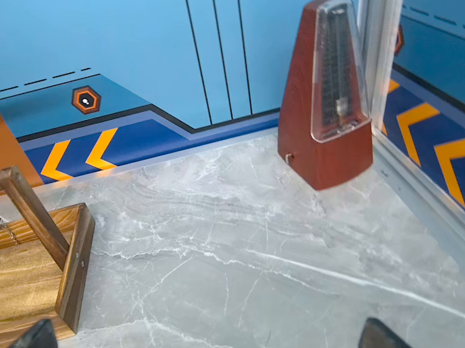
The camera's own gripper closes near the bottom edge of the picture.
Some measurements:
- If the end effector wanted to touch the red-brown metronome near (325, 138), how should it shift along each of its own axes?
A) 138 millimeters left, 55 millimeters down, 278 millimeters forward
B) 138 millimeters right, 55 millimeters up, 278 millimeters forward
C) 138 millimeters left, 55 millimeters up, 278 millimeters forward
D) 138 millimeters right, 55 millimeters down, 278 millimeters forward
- D) 138 millimeters right, 55 millimeters down, 278 millimeters forward
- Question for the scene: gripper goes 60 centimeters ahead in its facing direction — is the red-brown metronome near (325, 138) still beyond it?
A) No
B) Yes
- A) No
